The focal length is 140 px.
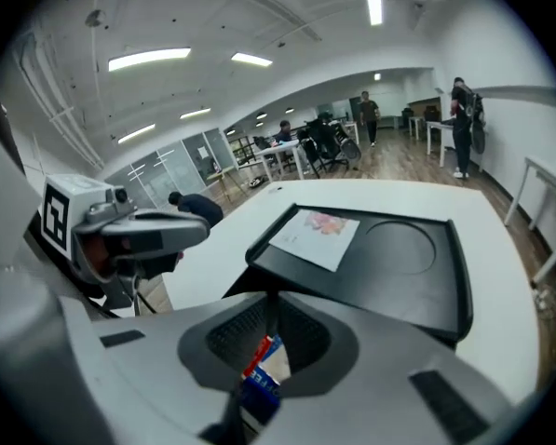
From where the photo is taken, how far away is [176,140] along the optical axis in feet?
12.746

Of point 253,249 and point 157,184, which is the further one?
point 157,184

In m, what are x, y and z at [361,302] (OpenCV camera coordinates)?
(0.071, 0.067, 0.100)

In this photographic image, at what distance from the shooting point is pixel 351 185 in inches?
15.90

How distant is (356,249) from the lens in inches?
5.72

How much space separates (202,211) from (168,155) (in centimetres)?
418.0

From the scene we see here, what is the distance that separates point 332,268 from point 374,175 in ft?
8.279

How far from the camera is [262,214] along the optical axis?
1.428 feet

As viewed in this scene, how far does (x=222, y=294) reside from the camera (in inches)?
9.11

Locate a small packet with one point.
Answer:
[260, 370]

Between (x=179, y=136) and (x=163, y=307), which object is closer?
(x=163, y=307)

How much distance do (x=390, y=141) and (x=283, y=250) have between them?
5.077 metres

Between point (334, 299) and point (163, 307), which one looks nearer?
point (334, 299)

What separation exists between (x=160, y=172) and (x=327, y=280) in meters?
5.593

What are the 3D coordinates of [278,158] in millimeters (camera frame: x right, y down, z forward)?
(4, -1425, 2985)

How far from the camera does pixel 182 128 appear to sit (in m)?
3.910

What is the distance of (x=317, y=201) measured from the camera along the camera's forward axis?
39.3 centimetres

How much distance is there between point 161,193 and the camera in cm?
379.7
